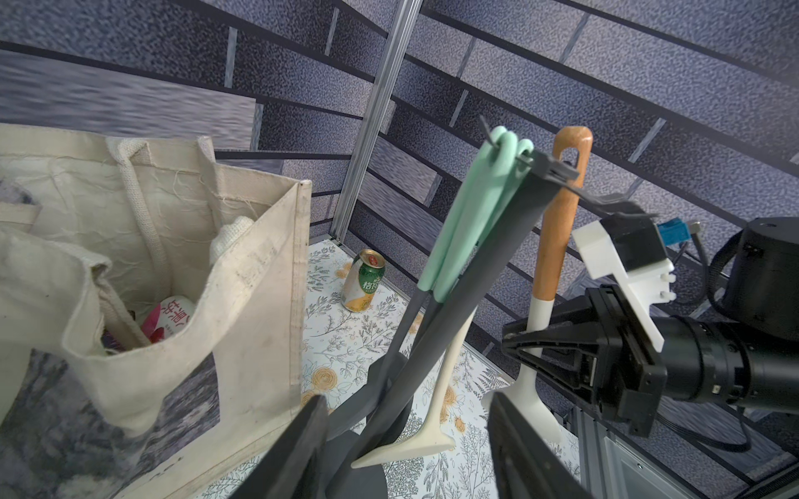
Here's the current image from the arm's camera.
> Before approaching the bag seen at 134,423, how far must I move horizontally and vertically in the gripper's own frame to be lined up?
Left by 12.1 cm, down by 3.4 cm
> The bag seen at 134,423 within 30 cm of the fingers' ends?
Yep
